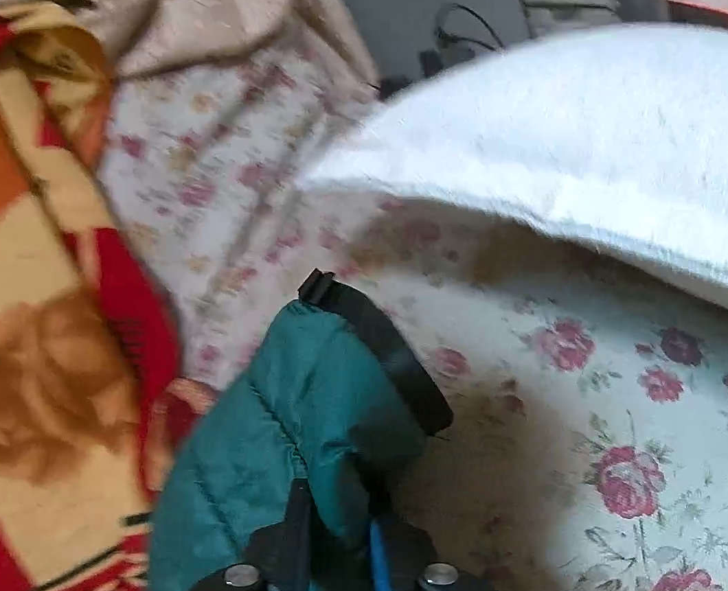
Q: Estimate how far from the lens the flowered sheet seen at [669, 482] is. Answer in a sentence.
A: Along the camera's viewing axis, the flowered sheet seen at [669, 482] is 10.9 cm out.
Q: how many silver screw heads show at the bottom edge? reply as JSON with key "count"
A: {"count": 2}
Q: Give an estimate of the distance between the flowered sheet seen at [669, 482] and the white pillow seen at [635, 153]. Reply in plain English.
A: Straight-line distance, the flowered sheet seen at [669, 482] to the white pillow seen at [635, 153]: 11.0 cm.
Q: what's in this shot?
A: A gripper is at a teal quilted item with a black band, lying on a floral sheet between a white pillow and a red and yellow blanket.
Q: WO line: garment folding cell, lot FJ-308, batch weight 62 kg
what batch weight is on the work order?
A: 62 kg
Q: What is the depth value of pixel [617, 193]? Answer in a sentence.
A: As far as I can tell, pixel [617, 193] is 11.4 cm from the camera.
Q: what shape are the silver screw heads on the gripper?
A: They're round.
